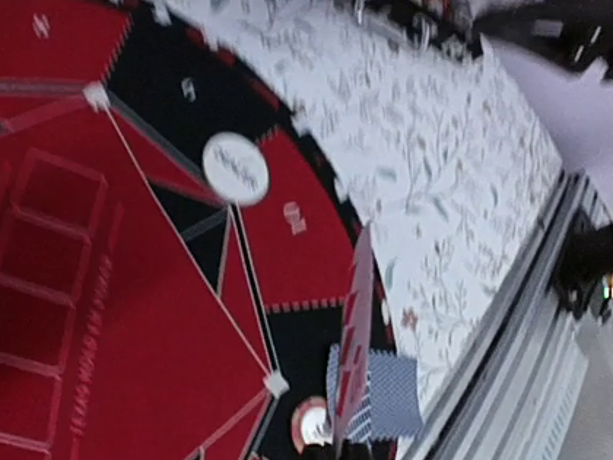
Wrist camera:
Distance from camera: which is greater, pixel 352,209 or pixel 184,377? pixel 352,209
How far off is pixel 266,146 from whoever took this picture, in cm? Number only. 34.4
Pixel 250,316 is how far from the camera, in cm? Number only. 29.0
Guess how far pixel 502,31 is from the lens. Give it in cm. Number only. 22.0
